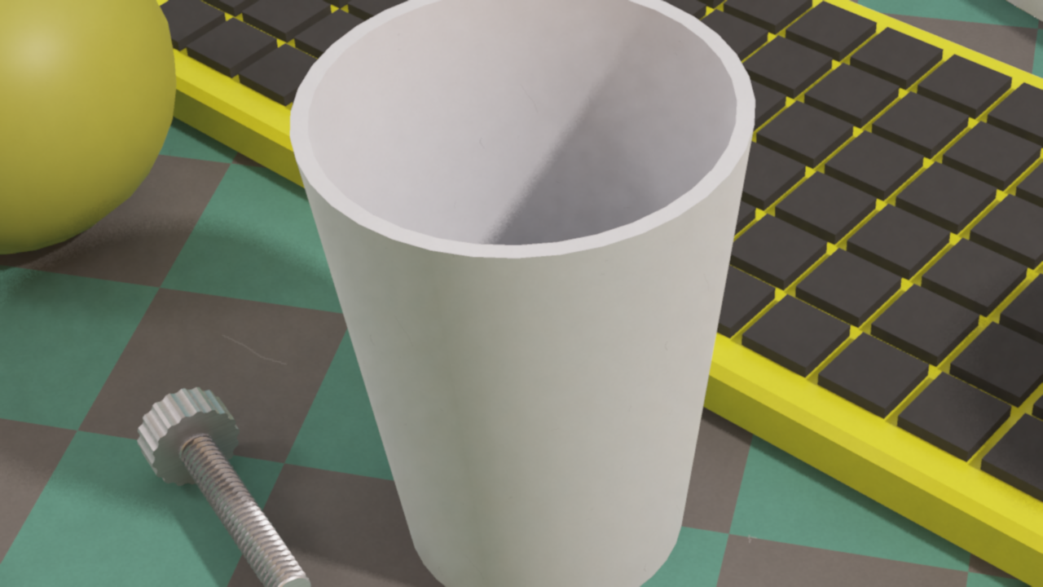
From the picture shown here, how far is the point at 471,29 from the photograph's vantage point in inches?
15.00

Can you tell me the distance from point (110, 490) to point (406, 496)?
0.237 feet

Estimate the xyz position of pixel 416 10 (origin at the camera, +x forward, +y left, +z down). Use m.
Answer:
(0.374, 0.019, -0.051)

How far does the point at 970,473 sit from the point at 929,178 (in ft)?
0.29

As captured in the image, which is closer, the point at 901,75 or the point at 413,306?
the point at 413,306

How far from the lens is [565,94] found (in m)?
0.39

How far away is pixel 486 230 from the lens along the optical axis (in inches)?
15.98

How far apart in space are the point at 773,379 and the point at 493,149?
77 mm

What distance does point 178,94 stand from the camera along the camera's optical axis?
1.680 feet

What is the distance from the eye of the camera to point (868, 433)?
41.0cm

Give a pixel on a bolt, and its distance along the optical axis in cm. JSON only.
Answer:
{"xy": [201, 457], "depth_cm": 41.5}

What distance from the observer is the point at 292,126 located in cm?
34.9

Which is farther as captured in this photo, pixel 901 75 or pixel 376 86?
pixel 901 75

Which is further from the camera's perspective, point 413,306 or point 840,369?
point 840,369

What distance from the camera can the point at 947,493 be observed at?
398mm

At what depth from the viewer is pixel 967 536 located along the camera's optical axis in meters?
0.40

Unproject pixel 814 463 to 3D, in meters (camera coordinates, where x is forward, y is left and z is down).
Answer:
(0.419, -0.059, 0.034)

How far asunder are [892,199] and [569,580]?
12.9cm
